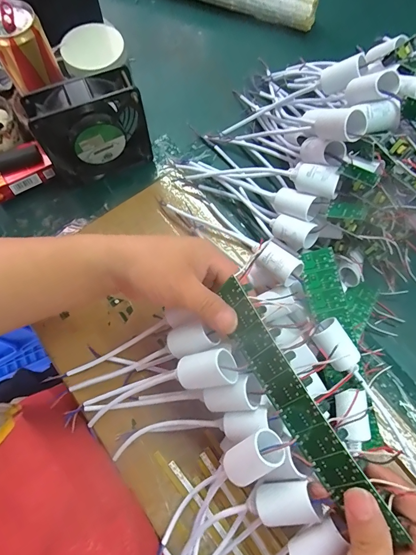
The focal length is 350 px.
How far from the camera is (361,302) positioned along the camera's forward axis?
39.5cm

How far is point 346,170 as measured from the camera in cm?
35.1

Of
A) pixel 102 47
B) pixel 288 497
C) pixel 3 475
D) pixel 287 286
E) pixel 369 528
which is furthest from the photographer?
pixel 102 47

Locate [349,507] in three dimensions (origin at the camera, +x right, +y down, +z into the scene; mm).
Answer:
(90, 146, 224)

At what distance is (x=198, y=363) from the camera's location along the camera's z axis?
11.16 inches

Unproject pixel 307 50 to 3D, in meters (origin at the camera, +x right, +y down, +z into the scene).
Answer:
(0.170, -0.389, 0.601)

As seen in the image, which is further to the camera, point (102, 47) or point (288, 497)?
point (102, 47)

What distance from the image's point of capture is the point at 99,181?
46.6 centimetres

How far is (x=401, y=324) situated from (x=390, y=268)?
64 millimetres

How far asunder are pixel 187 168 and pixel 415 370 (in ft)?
1.171

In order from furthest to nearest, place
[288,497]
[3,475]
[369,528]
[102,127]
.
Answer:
[102,127] > [288,497] > [3,475] > [369,528]

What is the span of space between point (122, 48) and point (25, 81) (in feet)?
0.431

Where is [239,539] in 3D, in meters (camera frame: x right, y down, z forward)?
(0.028, 0.238, 0.320)

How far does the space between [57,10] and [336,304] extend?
510mm

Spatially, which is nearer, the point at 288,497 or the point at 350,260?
the point at 288,497

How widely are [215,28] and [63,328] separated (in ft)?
1.746

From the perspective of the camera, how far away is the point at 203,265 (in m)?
0.293

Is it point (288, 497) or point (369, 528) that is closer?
point (369, 528)

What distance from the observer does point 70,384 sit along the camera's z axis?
37.6 cm

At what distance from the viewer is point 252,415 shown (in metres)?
0.283

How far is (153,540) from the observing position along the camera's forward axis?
1.077ft

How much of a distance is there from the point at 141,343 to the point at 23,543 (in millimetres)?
208

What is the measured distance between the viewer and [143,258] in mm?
284
